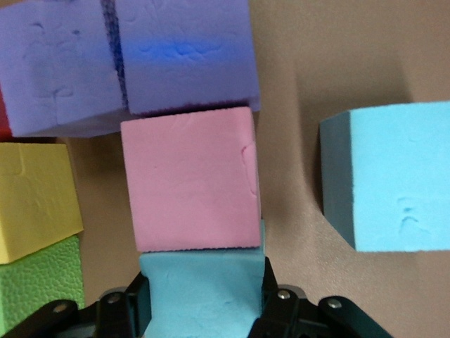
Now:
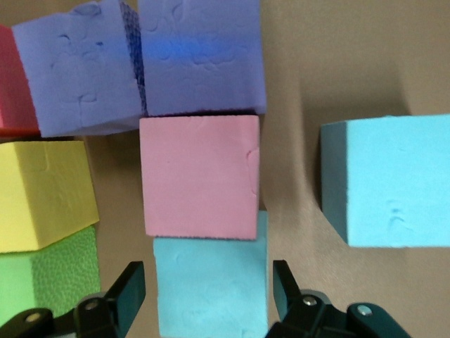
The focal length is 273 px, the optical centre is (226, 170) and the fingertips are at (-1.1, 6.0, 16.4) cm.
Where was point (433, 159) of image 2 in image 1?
[448, 150]
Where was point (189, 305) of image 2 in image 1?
[180, 331]
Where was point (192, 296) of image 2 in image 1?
[183, 319]
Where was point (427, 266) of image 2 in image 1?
[441, 272]
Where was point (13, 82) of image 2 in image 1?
out of view
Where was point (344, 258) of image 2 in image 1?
[349, 266]
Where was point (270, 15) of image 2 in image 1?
[262, 6]
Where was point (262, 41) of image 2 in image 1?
[252, 28]
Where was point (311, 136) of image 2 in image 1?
[310, 134]
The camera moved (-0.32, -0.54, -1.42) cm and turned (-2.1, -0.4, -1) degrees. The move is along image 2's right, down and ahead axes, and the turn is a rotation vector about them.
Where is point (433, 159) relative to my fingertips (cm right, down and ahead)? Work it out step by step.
Same point in image 1: (448, 150)
Lens distortion: small
Without the rotation = (448, 150) rotated by (2.1, 0.4, 1) degrees = (452, 144)
Shift in x = 452 - 433 = 19 px
Pixels from centre = 452 - 226 = 226 px
Depth = (focal length × move right - pixels from centre × move ahead) / shift = (273 × (-0.32) - 226 × (-1.42)) / 19 = (-87.36 - (-320.92)) / 19 = 233.56 / 19 = 12.3 cm
Right of the camera ≈ 9.5 cm
Down from the camera ≈ -0.5 cm
Offset = (right, down, depth) - fingertips = (9.5, -0.5, 12.3) - (-1.1, 6.0, 16.4) = (10.6, -6.5, -4.1) cm
Between the fingers? no
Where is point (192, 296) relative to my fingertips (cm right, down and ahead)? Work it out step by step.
Same point in image 1: (183, 319)
Lens distortion: small
Without the rotation = (183, 319) rotated by (2.1, 0.4, 1) degrees = (183, 305)
Shift in x = 183 - 192 = -9 px, too small to triangulate
Depth by eye ≈ 14.4 cm
Right of the camera = (x - centre x) × depth / focal length = (192 - 226) × 14.4 / 273 = -1.8 cm
Down from the camera = (y - centre y) × depth / focal length = (296 - 170) × 14.4 / 273 = 6.6 cm
Offset = (right, down, depth) - fingertips = (-1.8, 6.6, 14.4) - (-1.1, 6.0, 16.4) = (-0.7, 0.6, -2.0) cm
Between the fingers? yes
